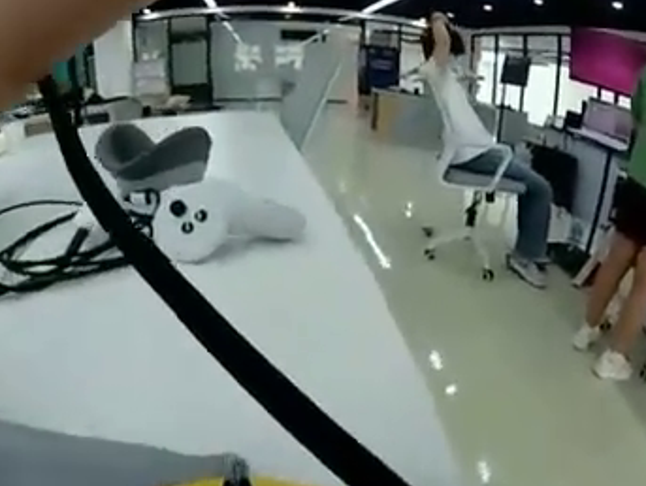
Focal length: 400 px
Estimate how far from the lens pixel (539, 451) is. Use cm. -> 104.9 cm.
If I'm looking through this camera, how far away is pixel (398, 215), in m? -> 2.791 m.
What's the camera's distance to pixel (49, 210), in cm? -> 42.9 cm.
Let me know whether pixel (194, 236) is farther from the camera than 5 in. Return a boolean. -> True
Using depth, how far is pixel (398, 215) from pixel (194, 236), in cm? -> 255.7 cm.
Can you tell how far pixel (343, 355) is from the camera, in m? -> 0.236 m.
